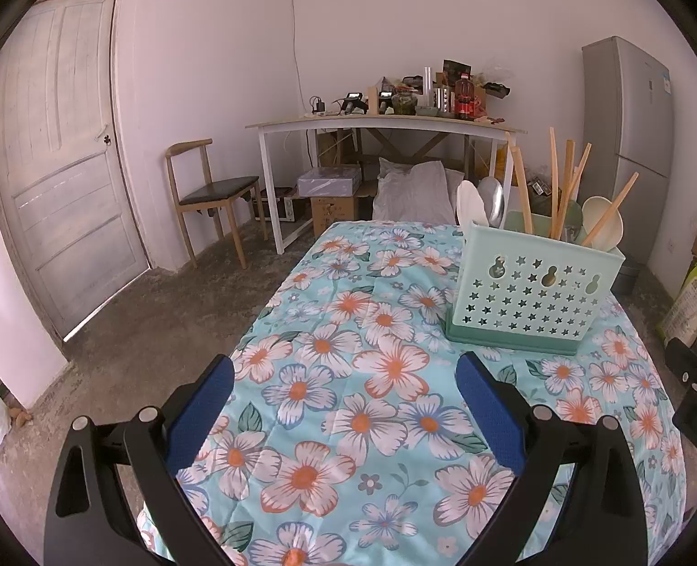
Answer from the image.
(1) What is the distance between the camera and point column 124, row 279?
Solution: Approximately 1.30 metres.
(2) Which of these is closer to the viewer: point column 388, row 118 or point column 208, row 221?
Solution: Going with point column 388, row 118.
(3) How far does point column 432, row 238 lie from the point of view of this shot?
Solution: Somewhere near 0.47 metres.
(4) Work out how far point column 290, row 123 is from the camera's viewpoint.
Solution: I'd say 1.09 metres.
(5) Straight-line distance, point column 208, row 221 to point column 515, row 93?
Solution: The distance is about 2.44 metres.
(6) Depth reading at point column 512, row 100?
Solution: Maybe 1.53 metres.
